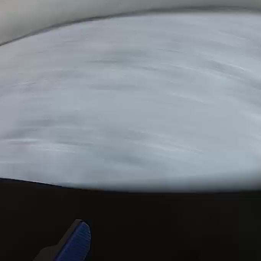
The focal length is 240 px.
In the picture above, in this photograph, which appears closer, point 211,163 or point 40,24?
point 211,163

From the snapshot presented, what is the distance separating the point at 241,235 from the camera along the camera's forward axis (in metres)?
0.17

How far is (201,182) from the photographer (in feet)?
0.74

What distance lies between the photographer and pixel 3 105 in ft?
1.44

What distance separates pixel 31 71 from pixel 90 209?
0.43m

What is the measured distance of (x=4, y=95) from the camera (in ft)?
1.55

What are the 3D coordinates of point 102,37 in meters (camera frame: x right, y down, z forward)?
(-0.080, -0.243, 0.591)

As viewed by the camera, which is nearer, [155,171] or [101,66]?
[155,171]

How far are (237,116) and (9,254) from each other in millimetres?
316

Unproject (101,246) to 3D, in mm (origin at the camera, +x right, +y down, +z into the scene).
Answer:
(-30, 102, 194)

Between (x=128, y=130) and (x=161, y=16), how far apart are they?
51.1 centimetres

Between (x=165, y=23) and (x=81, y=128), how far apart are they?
0.43m

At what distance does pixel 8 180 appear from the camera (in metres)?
0.28

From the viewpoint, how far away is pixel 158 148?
0.885ft

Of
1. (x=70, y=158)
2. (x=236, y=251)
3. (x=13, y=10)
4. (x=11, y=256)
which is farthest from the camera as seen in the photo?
(x=13, y=10)

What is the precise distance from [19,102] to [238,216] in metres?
0.41

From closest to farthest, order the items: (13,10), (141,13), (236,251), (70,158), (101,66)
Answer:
(236,251) < (70,158) < (101,66) < (141,13) < (13,10)

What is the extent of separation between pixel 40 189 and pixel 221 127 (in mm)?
227

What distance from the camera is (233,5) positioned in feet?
2.09

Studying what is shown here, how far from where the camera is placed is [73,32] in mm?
694

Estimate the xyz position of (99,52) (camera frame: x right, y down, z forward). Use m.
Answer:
(-0.075, -0.175, 0.516)

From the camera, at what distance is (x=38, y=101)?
16.18 inches

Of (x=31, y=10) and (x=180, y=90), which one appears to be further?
(x=31, y=10)
